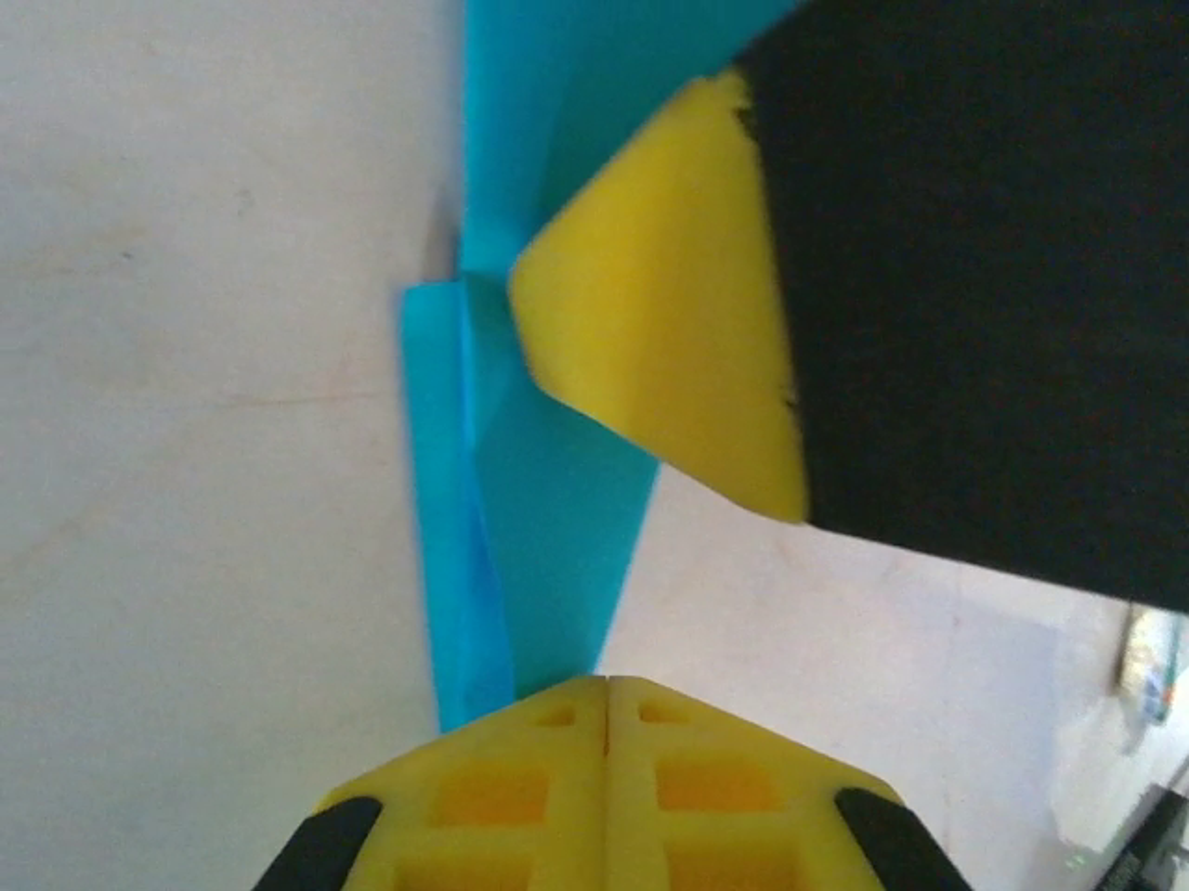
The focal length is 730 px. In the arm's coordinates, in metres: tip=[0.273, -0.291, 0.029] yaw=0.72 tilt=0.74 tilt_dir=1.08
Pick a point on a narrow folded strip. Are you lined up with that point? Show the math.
Narrow folded strip: pixel (456, 557)
Going straight down, the gripper lands at: (553, 680)
Error right in the image ≈ -0.014 m
Error up in the image ≈ 0.022 m
Image right, in the arm's axes = (cos(yaw), sin(yaw)) = (cos(0.72), sin(0.72)) = (0.752, 0.659)
Image up, in the arm's axes = (-sin(yaw), cos(yaw)) = (-0.659, 0.752)
Move = error right * image right + error up * image up = -0.014 * (0.752, 0.659) + 0.022 * (-0.659, 0.752) = (-0.025, 0.007) m
New position = tip + move = (0.273, -0.291) + (-0.025, 0.007) = (0.248, -0.284) m
Length of the move = sqrt((-0.025)^2 + 0.007^2) = 0.026 m
Lined up (within 0.02 m)? 0.026 >= 0.02, so no
